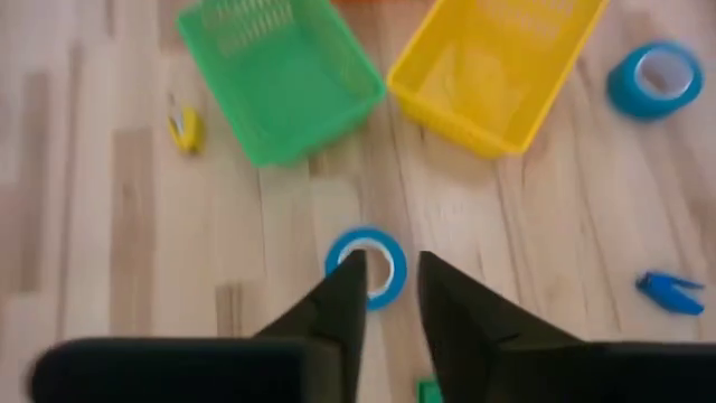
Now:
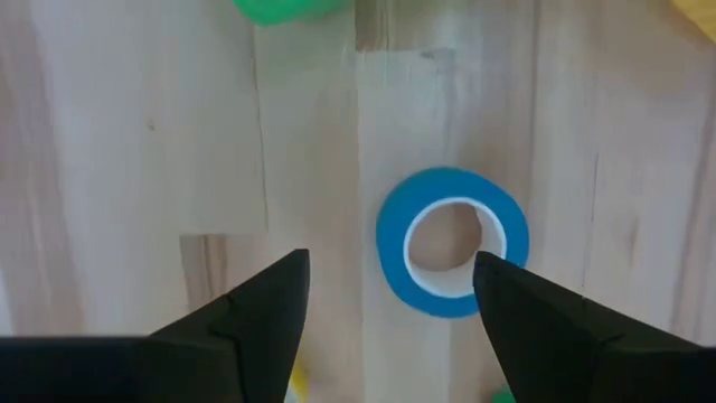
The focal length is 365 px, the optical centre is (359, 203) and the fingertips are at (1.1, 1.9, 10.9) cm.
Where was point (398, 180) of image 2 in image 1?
[337, 234]
